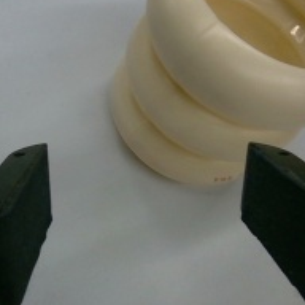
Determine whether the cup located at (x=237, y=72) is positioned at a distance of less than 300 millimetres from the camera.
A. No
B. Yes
B. Yes
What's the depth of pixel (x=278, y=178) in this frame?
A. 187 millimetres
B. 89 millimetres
B. 89 millimetres
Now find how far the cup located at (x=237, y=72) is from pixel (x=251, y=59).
7 millimetres
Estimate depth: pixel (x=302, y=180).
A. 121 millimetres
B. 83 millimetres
B. 83 millimetres
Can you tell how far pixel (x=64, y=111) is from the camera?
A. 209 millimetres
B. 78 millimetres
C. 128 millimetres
A. 209 millimetres
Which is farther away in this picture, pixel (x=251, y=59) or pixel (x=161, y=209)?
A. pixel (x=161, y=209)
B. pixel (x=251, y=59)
A. pixel (x=161, y=209)
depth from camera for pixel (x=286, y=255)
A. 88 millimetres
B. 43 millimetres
A. 88 millimetres
